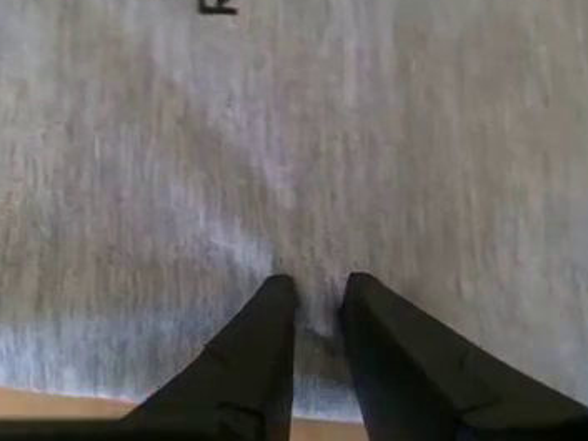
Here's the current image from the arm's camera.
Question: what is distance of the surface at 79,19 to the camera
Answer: roughly 0.111m

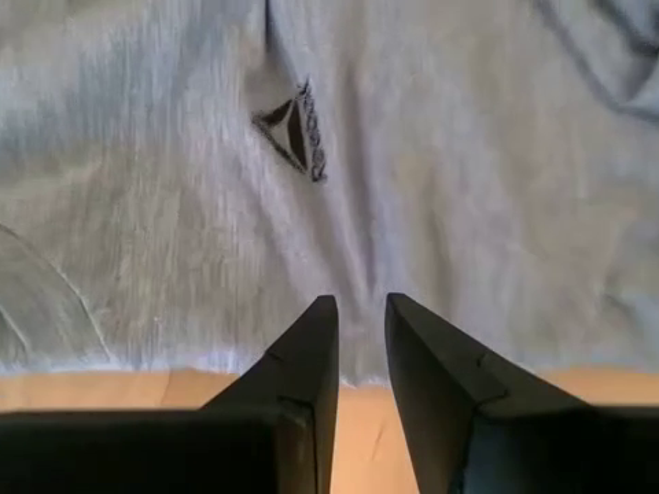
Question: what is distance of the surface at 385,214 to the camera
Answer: roughly 0.174m

